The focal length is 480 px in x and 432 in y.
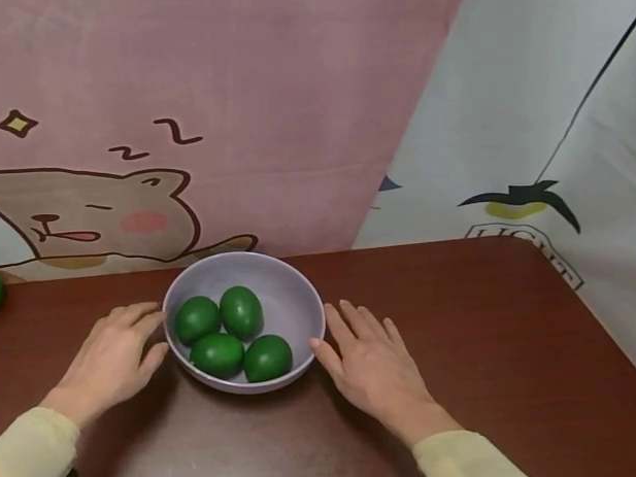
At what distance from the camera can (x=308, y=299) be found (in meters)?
0.662

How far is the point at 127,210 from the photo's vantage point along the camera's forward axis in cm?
59.7

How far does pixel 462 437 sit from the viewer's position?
49.7 centimetres

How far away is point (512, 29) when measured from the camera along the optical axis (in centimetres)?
50.0

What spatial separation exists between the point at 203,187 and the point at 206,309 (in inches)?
7.44

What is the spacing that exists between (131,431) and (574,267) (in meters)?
0.657

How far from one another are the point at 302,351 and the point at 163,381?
0.190 m

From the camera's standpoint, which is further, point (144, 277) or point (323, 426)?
point (144, 277)

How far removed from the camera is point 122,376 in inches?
18.55

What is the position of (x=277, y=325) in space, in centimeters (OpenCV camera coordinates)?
(-5.6, 13.0, 68.8)

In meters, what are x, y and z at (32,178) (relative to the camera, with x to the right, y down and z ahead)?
(-0.328, -0.074, 0.503)

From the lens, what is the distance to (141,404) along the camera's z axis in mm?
624

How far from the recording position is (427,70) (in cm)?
51.5

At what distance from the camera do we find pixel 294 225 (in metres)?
0.720

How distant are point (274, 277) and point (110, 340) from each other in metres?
0.257

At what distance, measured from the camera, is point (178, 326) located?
63.8 cm

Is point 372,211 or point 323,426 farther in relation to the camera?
point 372,211

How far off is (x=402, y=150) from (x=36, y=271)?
558 millimetres

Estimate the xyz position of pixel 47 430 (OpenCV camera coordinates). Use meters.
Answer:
(-0.230, 0.189, 0.395)

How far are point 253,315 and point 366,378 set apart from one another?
18.8 centimetres

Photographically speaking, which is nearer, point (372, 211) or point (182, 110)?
point (182, 110)

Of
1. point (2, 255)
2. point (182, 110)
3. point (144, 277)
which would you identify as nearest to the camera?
point (182, 110)

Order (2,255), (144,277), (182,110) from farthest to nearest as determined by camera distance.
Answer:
(144,277), (2,255), (182,110)
